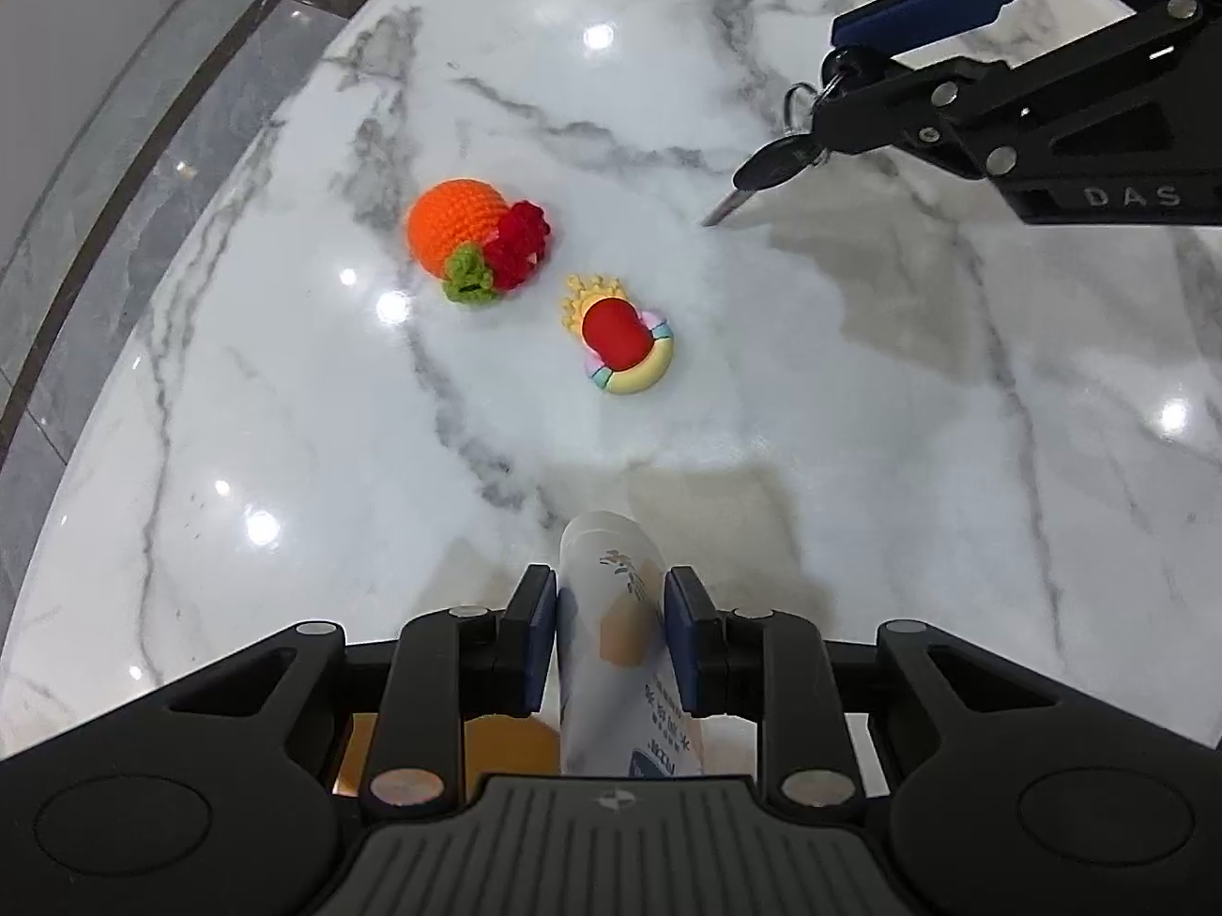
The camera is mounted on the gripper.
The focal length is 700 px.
What does the orange knitted ball measure across?
[A] 0.020 metres
[B] 0.010 metres
[C] 0.040 metres
[C]
What is the distance between the camera and the orange knitted ball?
[A] 0.417 metres
[B] 0.252 metres
[C] 0.153 metres
[D] 0.687 metres
[B]
